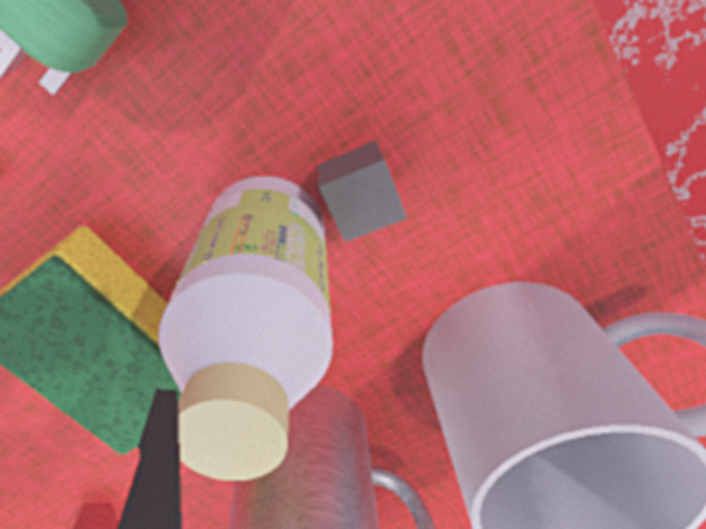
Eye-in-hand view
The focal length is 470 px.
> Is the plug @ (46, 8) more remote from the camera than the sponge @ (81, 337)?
No.
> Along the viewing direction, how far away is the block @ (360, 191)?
Around 18.6 centimeters.
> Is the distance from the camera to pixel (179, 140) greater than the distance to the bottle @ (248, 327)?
Yes.
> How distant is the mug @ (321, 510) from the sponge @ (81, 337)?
Around 13.2 centimeters.
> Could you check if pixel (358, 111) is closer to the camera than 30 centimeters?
Yes.
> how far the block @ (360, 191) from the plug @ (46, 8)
Around 12.3 centimeters.
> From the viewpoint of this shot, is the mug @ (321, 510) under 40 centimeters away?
Yes.
